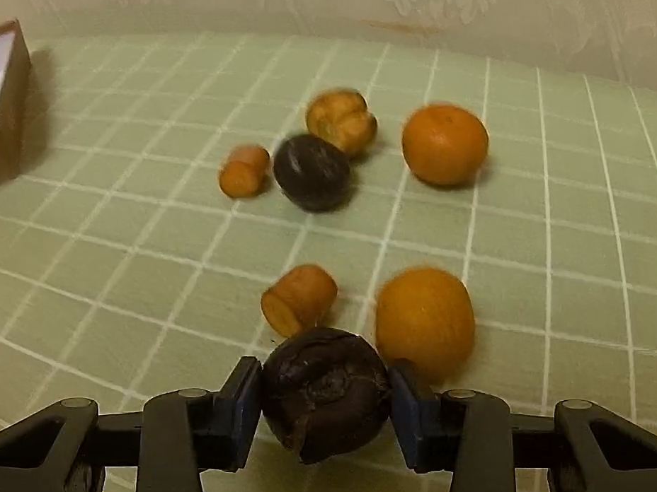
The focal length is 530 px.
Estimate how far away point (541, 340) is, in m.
0.20
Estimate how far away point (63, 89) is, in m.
0.38
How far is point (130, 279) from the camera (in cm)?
23.3
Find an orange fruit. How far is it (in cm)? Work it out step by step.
Position in the image: (442, 136)
Edge pixels: (402, 144), (488, 144)
Apparent size = 488 - 402 = 86 px
Physical size ≈ 4.3 cm
Distance = focal length * physical size / apparent size = 530 * 4.3 / 86 = 26.5 cm
